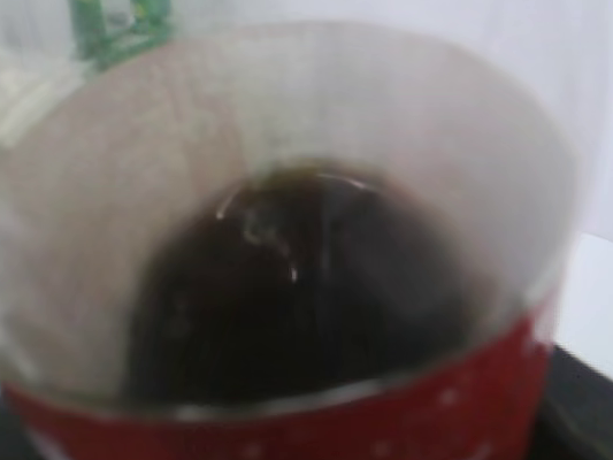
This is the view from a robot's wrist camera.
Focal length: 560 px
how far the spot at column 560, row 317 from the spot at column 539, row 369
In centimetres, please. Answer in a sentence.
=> The spot at column 560, row 317 and the spot at column 539, row 369 sit about 28.5 cm from each other.
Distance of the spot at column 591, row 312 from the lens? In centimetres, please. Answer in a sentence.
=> The spot at column 591, row 312 appears at a camera distance of 34.1 cm.
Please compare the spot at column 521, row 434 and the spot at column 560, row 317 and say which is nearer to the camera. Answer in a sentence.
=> Comparing how far the spot at column 521, row 434 and the spot at column 560, row 317 are from the camera, the nearer is the spot at column 521, row 434.
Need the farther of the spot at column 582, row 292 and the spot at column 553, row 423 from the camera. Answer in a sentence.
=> For the spot at column 582, row 292 versus the spot at column 553, row 423, the deeper object is the spot at column 582, row 292.
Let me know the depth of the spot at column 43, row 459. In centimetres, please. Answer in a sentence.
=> The camera sees the spot at column 43, row 459 at a depth of 6.3 cm.
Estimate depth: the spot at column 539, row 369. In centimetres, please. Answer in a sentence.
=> In this image, the depth of the spot at column 539, row 369 is roughly 7.9 cm.
